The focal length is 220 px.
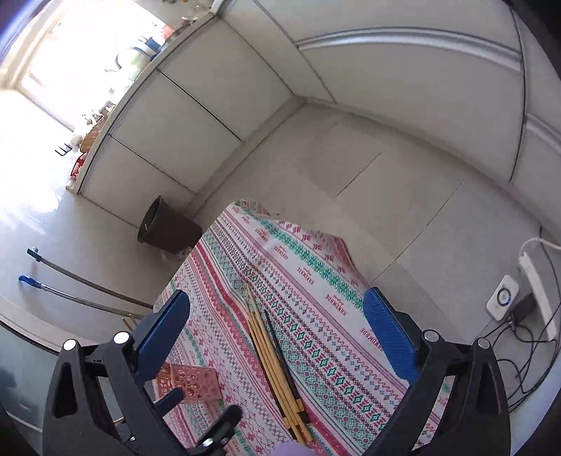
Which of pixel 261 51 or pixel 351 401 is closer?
pixel 351 401

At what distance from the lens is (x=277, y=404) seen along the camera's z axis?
0.243 meters

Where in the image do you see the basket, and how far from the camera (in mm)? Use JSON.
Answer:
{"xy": [191, 381], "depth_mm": 287}

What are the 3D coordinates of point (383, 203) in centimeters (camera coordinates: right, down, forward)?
(31.2, -8.2, 57.6)

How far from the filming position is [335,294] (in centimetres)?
28.2

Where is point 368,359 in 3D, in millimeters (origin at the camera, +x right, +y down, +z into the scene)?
(111, 156, 212)

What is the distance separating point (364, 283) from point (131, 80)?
1702mm

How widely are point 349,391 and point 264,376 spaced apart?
0.463 ft

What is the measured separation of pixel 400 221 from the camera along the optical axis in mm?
522

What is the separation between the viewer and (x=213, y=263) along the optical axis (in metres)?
0.482

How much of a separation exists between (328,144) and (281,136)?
35.0cm

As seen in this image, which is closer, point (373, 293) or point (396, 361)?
point (396, 361)

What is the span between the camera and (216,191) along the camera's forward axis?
1252mm

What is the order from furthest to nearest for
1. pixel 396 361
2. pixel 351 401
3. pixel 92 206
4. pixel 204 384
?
pixel 92 206
pixel 204 384
pixel 351 401
pixel 396 361

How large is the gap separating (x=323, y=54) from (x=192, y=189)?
0.979 m

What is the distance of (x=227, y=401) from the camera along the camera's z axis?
0.295 metres

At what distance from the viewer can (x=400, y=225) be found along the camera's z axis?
0.517 metres

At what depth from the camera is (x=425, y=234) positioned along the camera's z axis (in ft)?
1.508

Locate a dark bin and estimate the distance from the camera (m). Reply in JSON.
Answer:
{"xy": [165, 228], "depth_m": 0.952}
